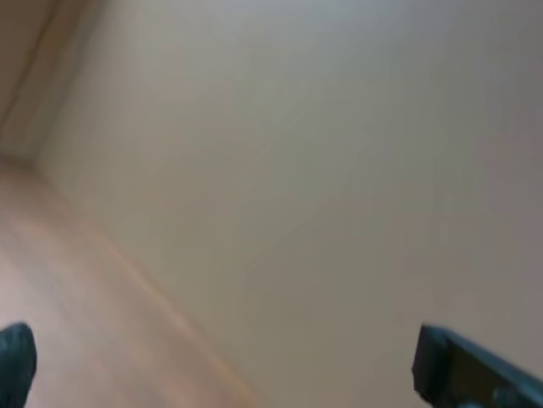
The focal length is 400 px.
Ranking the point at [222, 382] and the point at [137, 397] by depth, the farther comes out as the point at [222, 382].
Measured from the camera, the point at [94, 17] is 37.0 in away.
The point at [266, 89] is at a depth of 28.7 in.
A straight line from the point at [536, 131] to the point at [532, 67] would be 3.4 in long.
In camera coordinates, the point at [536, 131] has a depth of 21.8 in.
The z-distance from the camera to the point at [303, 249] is 26.9 in.
